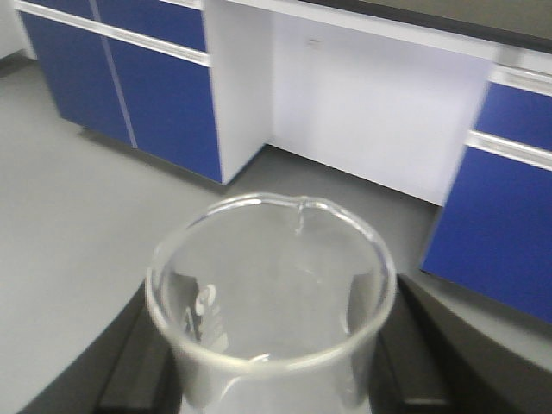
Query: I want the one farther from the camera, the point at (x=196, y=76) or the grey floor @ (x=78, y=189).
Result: grey floor @ (x=78, y=189)
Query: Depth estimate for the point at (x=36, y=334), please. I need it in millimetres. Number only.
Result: 1137
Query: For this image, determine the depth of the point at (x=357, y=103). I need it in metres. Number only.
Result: 1.346
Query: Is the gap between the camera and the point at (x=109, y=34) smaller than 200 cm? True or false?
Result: True
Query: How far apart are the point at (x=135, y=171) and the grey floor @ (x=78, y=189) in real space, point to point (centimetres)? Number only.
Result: 21.1
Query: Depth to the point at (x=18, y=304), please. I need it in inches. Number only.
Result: 47.7
